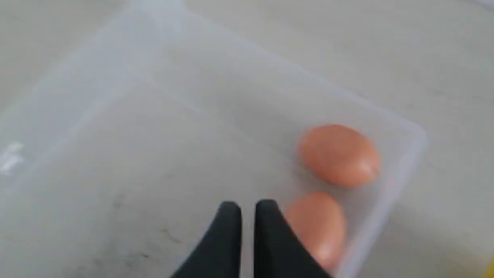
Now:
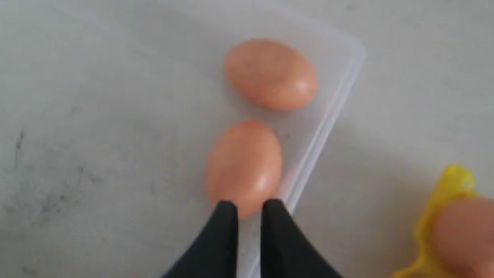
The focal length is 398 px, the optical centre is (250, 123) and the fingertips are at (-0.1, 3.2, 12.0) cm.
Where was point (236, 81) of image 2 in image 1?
[307, 159]
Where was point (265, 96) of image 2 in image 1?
[332, 173]
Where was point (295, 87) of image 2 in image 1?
[360, 165]
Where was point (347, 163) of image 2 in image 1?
[406, 241]
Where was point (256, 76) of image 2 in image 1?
[325, 155]
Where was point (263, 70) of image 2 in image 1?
[332, 150]
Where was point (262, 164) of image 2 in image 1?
[327, 227]
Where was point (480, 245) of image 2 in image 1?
out of view
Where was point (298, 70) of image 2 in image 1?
[363, 151]
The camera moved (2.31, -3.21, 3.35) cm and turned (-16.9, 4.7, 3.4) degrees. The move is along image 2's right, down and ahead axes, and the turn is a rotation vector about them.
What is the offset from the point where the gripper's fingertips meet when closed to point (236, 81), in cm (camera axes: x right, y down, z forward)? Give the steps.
Match in image 1: (307, 159)
Lens distortion: small
With the camera's turn undone = (307, 159) rotated by (16.9, -4.7, -3.4) degrees = (273, 38)
Shift in y = 38 - 81 = -43 px
Pixels from centre = 38 - 123 = -85 px
Depth = (focal length * move down - pixels from centre * move ahead) / shift = (398 * (-3.21) - (-85) * 3.35) / (-43) = (-1277.58 - (-284.75)) / (-43) = -992.83 / (-43) = 23.1 cm
Right of the camera = (x - centre x) * depth / focal length = (236 - 250) * 23.1 / 398 = -0.8 cm
Down from the camera = (y - centre y) * depth / focal length = (81 - 123) * 23.1 / 398 = -2.4 cm
From the fingertips = (right, down, depth) - fingertips = (-0.8, -2.4, 23.1) - (-0.1, 3.2, 12.0) = (-0.7, -5.6, 11.1) cm
If I closed now, would that point be between the fingertips? no
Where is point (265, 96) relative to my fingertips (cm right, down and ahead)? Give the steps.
Match in image 1: (332, 173)
Lens distortion: small
With the camera's turn undone = (332, 173) rotated by (16.9, -4.7, -3.4) degrees = (298, 51)
Shift in y = 51 - 96 = -45 px
Pixels from centre = 51 - 123 = -72 px
Depth = (focal length * move down - pixels from centre * move ahead) / shift = (398 * (-3.21) - (-72) * 3.35) / (-45) = (-1277.58 - (-241.2)) / (-45) = -1036.38 / (-45) = 23.0 cm
Right of the camera = (x - centre x) * depth / focal length = (265 - 250) * 23.0 / 398 = 0.9 cm
Down from the camera = (y - centre y) * depth / focal length = (96 - 123) * 23.0 / 398 = -1.6 cm
From the fingertips = (right, down, depth) - fingertips = (0.9, -1.6, 23.0) - (-0.1, 3.2, 12.0) = (1.0, -4.8, 11.0) cm
If I closed now, would that point be between the fingertips? no
